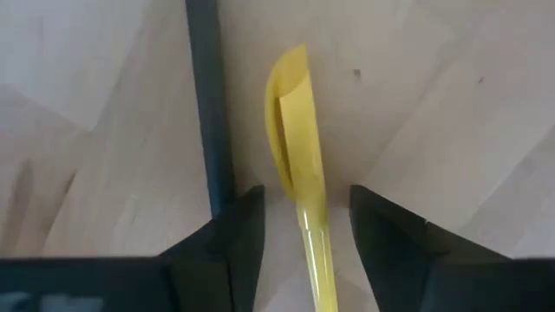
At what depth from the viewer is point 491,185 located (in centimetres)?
9.9

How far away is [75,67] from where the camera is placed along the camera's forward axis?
90mm

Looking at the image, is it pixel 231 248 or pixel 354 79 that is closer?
pixel 231 248

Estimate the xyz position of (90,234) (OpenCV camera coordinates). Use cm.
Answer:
(-7.3, 3.1, 10.7)

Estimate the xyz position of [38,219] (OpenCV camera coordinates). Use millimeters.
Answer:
(-92, 25, 106)

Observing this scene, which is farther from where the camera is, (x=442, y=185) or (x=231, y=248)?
(x=442, y=185)

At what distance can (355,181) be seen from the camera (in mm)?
99

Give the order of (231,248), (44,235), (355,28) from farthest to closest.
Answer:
(44,235) > (355,28) > (231,248)

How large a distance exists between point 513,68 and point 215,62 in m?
0.096

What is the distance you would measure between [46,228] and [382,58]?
0.138 meters

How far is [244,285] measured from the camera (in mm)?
81

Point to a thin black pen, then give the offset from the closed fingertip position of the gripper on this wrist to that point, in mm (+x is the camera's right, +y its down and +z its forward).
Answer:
(209, 104), offset (-33, -35, -17)

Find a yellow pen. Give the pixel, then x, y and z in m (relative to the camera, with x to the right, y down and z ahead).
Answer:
[299,156], at (0.008, 0.001, 0.094)

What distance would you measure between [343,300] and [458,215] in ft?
0.181

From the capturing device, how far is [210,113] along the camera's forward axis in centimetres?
9.3

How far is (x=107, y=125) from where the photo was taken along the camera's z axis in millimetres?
94

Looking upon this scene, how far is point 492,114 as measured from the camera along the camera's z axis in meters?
0.092

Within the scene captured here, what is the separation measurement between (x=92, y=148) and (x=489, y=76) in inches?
5.34

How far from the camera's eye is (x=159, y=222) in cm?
10.0
